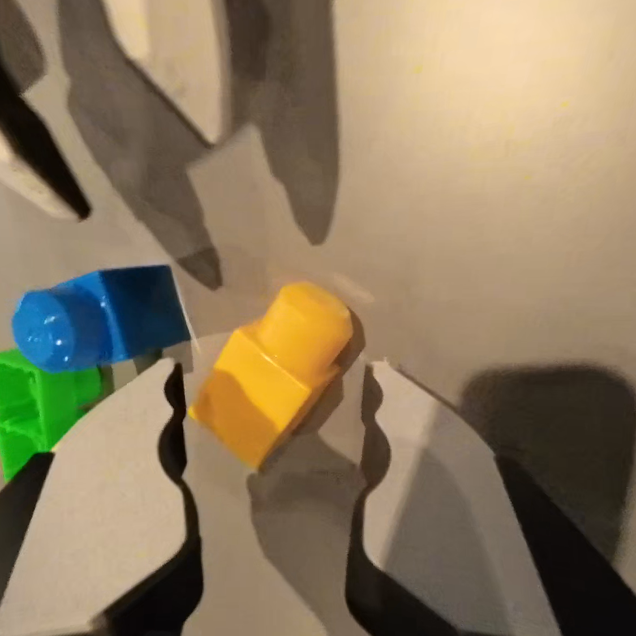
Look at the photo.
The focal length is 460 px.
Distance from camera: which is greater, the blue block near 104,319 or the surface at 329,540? the surface at 329,540
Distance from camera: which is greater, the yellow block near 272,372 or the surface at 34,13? the surface at 34,13
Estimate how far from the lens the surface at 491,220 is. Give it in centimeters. 14.4 centimeters
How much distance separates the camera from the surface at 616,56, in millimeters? 131 millimeters
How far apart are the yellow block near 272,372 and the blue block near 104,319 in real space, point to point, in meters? 0.061 meters
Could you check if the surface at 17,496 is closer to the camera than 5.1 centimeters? no
